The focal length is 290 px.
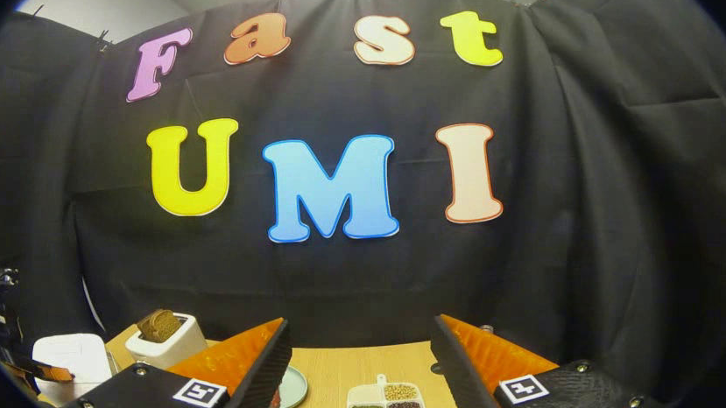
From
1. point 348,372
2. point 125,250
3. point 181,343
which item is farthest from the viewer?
point 125,250

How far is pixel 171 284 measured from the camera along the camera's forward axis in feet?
2.257

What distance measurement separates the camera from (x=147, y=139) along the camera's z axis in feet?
2.156

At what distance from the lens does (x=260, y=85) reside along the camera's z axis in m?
0.693

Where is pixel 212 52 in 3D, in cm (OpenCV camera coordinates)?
(-47.5, -54.4, 67.5)

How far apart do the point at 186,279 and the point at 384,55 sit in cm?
95.6

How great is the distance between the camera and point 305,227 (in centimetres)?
70.8

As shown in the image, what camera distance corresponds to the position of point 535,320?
665mm

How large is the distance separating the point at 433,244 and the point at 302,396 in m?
0.528

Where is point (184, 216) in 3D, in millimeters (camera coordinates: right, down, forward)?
(-511, 42, 689)

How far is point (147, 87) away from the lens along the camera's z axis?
0.641 meters

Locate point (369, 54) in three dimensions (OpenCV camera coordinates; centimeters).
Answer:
(2.0, -49.3, 71.4)

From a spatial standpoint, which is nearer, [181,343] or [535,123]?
[181,343]

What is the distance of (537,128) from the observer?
70.1 cm

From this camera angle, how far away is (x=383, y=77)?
0.715 meters

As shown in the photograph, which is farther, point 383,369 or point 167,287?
point 167,287

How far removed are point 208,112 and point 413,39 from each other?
0.663 metres

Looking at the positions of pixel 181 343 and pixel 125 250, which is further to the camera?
pixel 125 250

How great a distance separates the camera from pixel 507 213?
72.4 centimetres

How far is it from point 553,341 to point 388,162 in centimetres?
82.4

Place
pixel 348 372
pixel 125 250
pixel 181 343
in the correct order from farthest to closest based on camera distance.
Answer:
1. pixel 125 250
2. pixel 348 372
3. pixel 181 343

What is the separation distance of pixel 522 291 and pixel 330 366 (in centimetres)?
57.6

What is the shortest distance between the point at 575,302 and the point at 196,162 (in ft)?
3.881
